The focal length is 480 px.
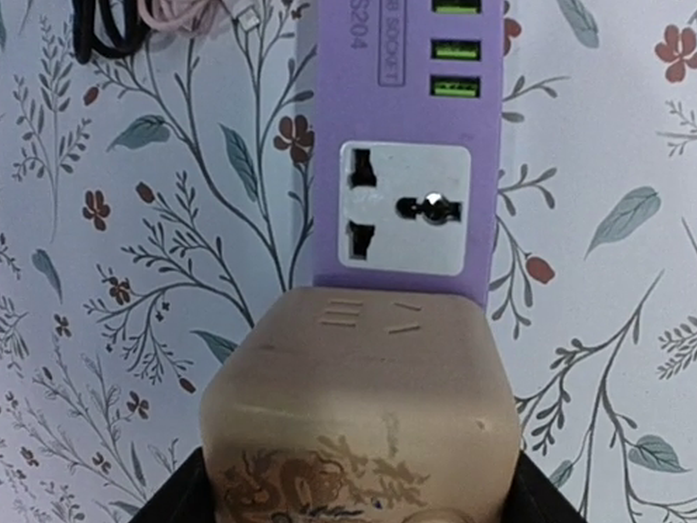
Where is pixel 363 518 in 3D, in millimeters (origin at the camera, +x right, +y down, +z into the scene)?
(2, 44, 75)

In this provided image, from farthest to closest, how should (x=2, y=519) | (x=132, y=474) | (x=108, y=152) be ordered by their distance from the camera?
(x=2, y=519) → (x=132, y=474) → (x=108, y=152)

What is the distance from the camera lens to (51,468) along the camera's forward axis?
0.249 meters

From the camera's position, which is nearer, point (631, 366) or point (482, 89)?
point (482, 89)

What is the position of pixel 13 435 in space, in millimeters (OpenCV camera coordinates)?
(-221, 119, 252)

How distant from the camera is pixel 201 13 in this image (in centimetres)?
15.0

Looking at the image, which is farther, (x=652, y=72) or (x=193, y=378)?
(x=193, y=378)

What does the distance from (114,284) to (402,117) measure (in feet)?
0.476

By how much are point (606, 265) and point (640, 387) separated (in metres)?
0.051

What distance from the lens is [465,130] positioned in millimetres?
114

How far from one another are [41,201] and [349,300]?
0.551 ft

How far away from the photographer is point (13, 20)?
6.79 inches

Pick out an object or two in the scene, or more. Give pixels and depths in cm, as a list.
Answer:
- free universal socket (401, 208): 12.3 cm
- tan cube plug (359, 444): 7.2 cm

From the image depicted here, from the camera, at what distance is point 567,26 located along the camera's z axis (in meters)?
0.125

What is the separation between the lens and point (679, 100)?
0.122m

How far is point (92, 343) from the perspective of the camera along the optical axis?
0.205 m

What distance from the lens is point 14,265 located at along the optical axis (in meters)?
0.208

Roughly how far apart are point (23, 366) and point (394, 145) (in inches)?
9.54
